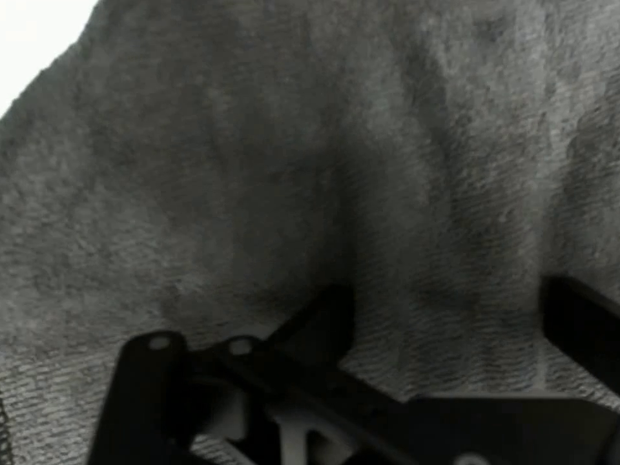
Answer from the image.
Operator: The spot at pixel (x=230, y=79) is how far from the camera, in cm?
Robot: The picture puts the spot at pixel (x=230, y=79) at a depth of 14.9 centimeters.
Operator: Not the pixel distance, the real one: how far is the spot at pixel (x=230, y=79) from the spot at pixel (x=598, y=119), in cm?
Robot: The 3D distance between the spot at pixel (x=230, y=79) and the spot at pixel (x=598, y=119) comes to 12.2 centimeters.
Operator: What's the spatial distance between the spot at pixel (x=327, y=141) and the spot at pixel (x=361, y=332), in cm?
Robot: A straight line from the spot at pixel (x=327, y=141) to the spot at pixel (x=361, y=332) would be 6.3 centimeters long.
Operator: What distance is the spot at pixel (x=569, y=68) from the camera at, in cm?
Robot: The spot at pixel (x=569, y=68) lies at roughly 15.1 centimeters from the camera.
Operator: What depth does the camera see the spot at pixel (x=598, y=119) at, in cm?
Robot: The z-distance from the camera to the spot at pixel (x=598, y=119) is 15.2 centimeters.
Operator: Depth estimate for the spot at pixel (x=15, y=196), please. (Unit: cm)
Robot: The distance between the camera and the spot at pixel (x=15, y=196) comes out to 14.2 centimeters.
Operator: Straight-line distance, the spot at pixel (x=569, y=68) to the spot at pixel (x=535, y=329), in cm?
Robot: As the crow flies, the spot at pixel (x=569, y=68) to the spot at pixel (x=535, y=329) is 8.8 centimeters.
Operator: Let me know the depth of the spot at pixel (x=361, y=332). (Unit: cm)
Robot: The range from the camera to the spot at pixel (x=361, y=332) is 15.3 centimeters.
